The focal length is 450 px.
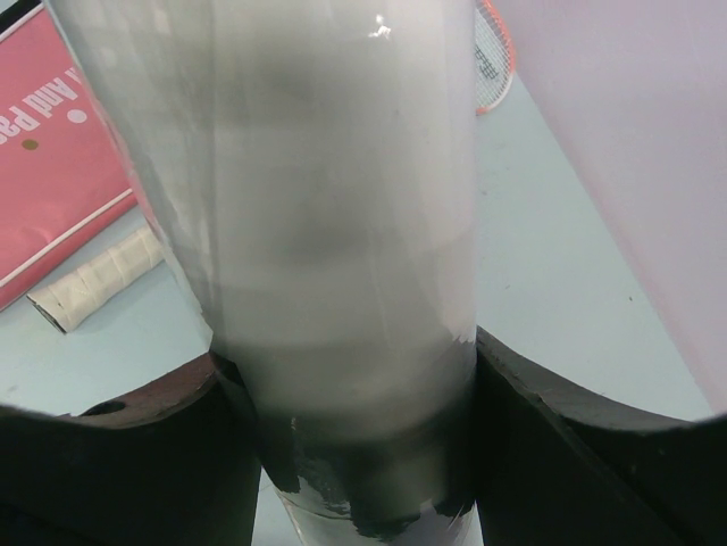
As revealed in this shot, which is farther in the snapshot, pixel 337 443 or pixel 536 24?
pixel 536 24

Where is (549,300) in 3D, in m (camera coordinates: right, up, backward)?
(0.201, -0.028, -0.493)

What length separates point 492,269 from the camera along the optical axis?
0.468m

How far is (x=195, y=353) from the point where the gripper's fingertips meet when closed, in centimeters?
19.8

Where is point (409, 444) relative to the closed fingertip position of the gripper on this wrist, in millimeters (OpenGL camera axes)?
(10, -18, 57)

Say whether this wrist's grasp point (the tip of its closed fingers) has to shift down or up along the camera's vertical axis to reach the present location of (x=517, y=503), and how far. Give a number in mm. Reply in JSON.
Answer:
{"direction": "down", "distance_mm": 28}

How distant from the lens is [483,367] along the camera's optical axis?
0.108m

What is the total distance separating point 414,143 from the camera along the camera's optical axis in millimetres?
69

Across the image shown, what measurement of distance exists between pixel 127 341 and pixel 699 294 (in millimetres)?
625

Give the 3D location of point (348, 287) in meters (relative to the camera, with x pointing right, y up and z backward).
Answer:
(-0.003, -0.002, -0.073)

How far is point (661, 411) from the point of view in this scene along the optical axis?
51.4 centimetres

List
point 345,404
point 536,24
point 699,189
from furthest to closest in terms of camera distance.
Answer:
point 536,24 → point 699,189 → point 345,404

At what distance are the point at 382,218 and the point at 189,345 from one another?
0.271 m

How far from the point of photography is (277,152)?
6.3cm

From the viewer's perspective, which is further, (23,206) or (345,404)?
(23,206)

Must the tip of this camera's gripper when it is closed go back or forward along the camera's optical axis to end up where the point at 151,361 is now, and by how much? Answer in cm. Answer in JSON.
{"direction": "forward", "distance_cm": 14.0}

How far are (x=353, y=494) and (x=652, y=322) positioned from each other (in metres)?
0.602

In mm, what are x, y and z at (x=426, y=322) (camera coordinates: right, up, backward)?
(11, -9, -83)

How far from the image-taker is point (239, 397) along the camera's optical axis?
9.1 centimetres

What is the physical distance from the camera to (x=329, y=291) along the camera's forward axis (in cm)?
7.3

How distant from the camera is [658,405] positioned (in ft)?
1.690

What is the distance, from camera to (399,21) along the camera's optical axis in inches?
2.39

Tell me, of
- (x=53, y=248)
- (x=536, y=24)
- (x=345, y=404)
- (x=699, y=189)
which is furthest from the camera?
(x=536, y=24)

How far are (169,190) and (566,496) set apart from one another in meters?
0.076

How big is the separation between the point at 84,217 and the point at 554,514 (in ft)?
1.026

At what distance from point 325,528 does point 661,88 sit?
0.613 meters

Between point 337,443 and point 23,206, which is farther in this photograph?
point 23,206
